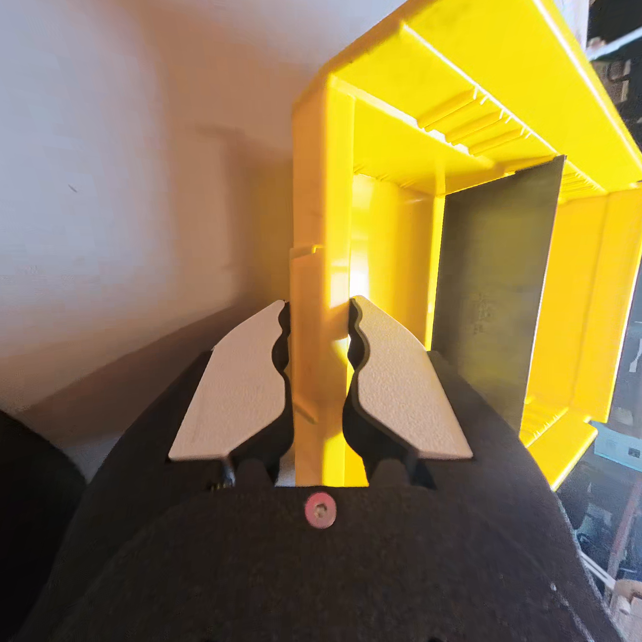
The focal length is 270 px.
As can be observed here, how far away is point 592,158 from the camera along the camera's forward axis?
17.9 cm

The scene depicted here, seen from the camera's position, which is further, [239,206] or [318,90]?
[239,206]

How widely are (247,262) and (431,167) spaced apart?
0.127 metres

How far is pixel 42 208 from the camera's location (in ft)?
0.318

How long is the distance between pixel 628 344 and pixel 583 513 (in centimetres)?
205.0

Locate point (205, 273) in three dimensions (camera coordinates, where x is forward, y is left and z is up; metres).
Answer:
(0.132, 0.056, 0.023)

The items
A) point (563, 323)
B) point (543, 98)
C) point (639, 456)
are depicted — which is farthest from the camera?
point (639, 456)

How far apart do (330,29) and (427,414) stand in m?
0.203

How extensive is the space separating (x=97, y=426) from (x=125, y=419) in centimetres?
1.0

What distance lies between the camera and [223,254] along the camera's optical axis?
13.5cm

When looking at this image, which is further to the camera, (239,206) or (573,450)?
(573,450)

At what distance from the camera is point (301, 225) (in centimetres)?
11.7

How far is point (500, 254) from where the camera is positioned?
0.191 meters

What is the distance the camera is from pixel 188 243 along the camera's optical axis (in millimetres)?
125

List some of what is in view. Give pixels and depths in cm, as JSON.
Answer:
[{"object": "dark flat divider", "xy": [493, 285], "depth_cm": 19.6}, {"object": "yellow bin", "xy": [434, 97], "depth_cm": 11.1}]

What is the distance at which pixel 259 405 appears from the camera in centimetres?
7.4

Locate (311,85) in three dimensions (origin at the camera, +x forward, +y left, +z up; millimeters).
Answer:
(103, 4, 90)

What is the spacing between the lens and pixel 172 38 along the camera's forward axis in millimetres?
111
